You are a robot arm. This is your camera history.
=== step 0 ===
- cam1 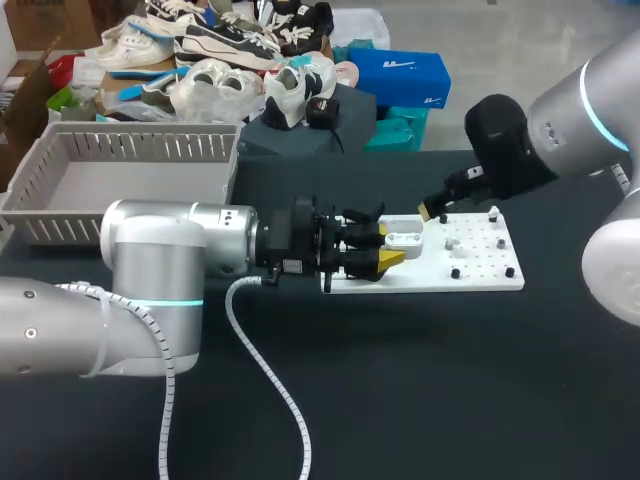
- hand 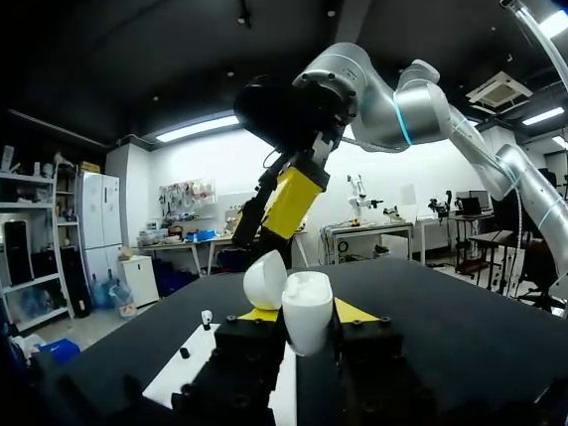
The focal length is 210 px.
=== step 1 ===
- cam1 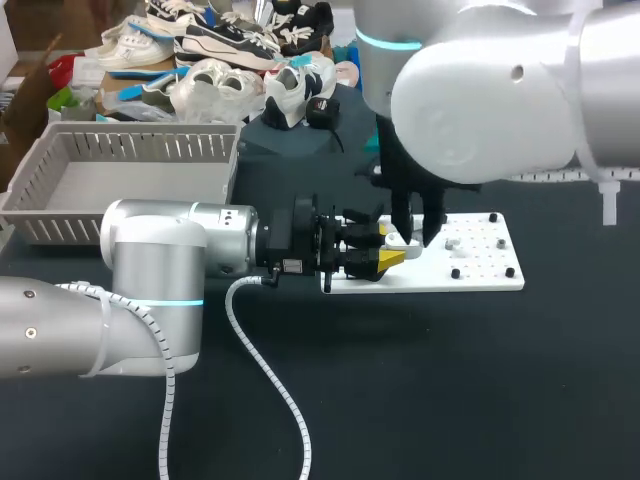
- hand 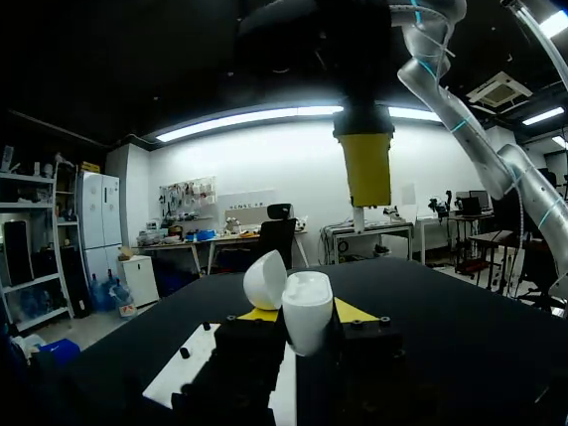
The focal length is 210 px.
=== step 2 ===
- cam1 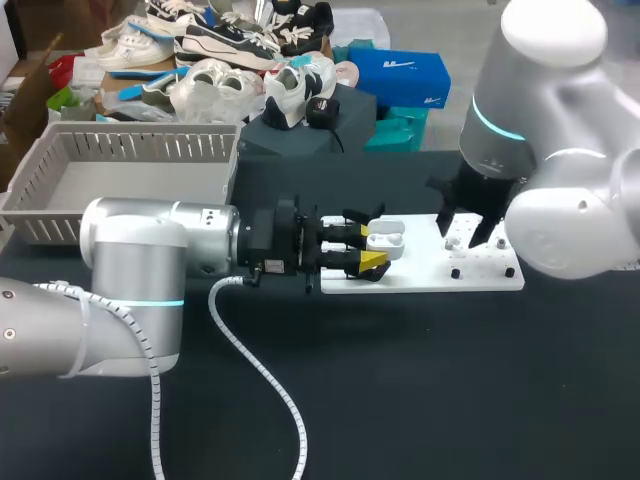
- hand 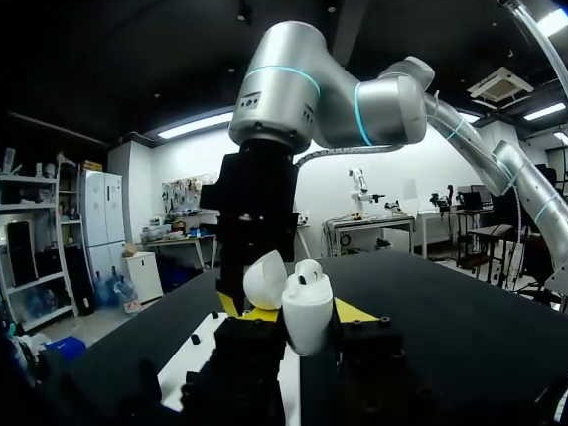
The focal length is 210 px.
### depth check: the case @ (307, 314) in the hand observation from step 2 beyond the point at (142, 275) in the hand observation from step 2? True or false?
false

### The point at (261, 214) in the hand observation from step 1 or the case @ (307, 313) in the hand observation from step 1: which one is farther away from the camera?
the point at (261, 214) in the hand observation from step 1

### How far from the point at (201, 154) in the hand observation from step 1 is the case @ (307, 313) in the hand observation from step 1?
about 12.1 feet

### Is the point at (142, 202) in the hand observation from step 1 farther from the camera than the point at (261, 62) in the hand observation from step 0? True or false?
true

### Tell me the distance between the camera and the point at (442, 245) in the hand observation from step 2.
about 9.2 feet

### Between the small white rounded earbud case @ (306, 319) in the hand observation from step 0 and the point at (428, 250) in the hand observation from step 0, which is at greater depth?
the point at (428, 250) in the hand observation from step 0

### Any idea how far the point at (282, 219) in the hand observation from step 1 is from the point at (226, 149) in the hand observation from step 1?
about 6.1 feet

